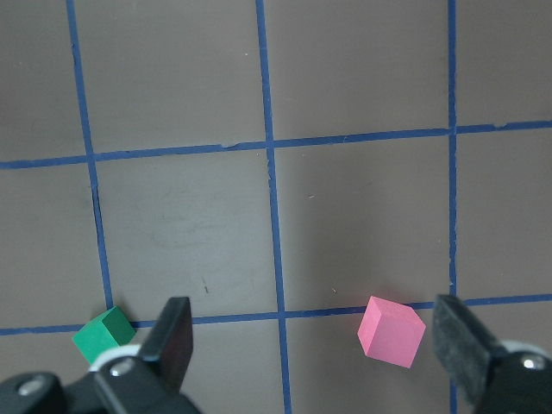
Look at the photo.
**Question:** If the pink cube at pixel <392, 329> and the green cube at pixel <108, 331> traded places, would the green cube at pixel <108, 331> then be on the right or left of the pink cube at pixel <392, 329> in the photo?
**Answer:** right

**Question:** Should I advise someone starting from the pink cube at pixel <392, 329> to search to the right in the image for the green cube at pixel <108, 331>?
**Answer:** no

